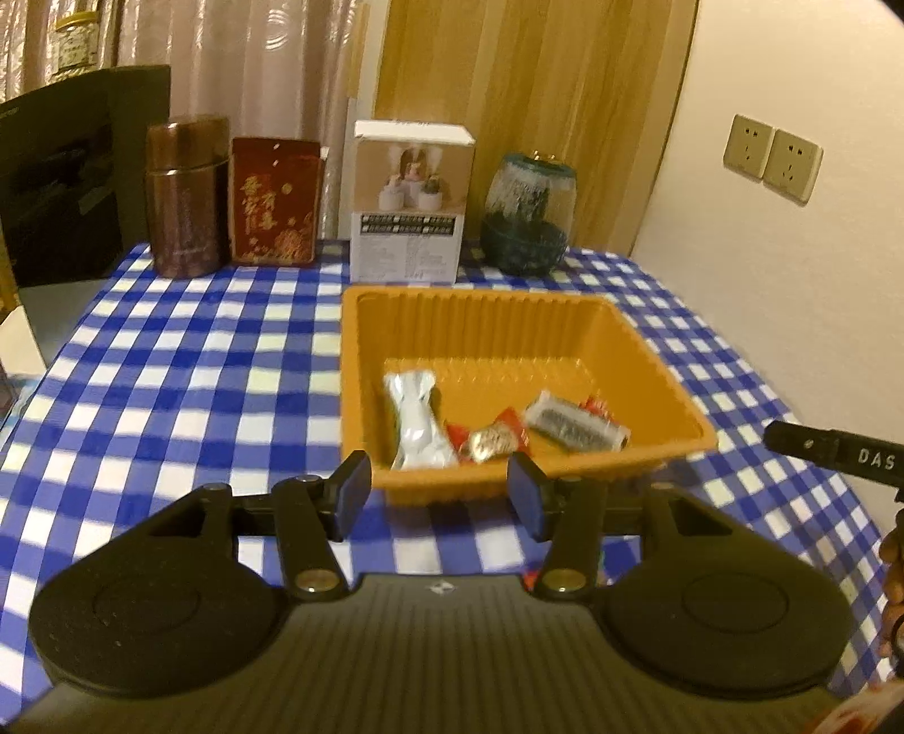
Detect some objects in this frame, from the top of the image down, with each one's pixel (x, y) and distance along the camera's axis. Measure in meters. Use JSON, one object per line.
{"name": "wall power socket", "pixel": [748, 145], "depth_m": 0.442}
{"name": "brown metal canister", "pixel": [187, 174], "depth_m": 0.380}
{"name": "white brown cardboard box", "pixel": [412, 179], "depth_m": 0.437}
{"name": "glass jar", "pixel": [527, 222], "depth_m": 0.523}
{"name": "orange plastic bin", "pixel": [489, 352], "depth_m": 0.414}
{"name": "red candy wrapper", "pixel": [594, 405], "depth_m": 0.351}
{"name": "silver snack package", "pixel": [578, 429], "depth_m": 0.324}
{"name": "red candy wrapper", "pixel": [507, 434], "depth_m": 0.301}
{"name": "white snack package", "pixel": [422, 444], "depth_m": 0.288}

